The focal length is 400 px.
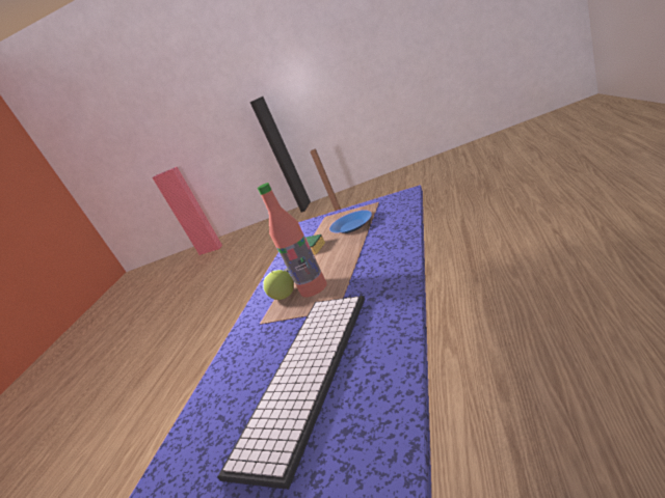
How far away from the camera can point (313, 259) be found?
3.276 ft

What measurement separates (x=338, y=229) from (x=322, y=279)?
335mm

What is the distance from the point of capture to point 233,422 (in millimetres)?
726

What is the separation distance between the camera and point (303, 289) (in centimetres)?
101.2

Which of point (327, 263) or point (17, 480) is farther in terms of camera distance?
point (17, 480)

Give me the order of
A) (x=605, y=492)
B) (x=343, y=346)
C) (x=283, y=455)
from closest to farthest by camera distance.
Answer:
1. (x=283, y=455)
2. (x=343, y=346)
3. (x=605, y=492)

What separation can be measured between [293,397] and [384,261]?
1.488 ft

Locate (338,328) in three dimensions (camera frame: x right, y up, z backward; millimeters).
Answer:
(12, -164, -820)

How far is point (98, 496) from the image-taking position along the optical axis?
1691 mm

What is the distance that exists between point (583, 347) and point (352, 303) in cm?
101.4

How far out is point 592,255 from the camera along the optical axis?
5.895 feet

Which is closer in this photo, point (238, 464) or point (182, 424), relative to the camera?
point (238, 464)

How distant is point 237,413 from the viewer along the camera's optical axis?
0.744 metres

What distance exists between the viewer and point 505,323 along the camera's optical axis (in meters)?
1.646

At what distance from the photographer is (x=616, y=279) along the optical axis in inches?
63.63

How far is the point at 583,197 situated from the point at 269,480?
2.343m

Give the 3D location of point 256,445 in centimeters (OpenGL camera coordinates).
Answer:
(-12.1, -31.2, -63.1)
